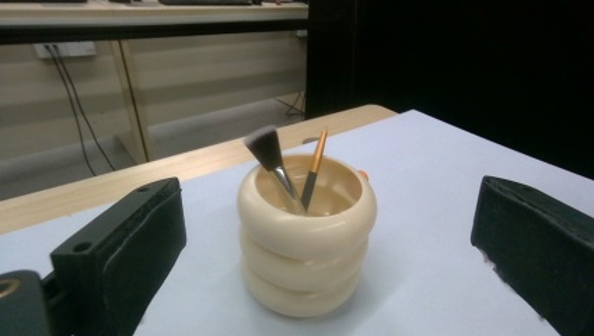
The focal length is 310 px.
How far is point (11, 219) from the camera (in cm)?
32.3
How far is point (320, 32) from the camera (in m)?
1.331
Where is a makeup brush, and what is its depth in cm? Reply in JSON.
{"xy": [262, 143], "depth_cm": 22.0}
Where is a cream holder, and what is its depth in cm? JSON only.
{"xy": [304, 251], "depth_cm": 19.2}
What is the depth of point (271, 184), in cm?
25.4
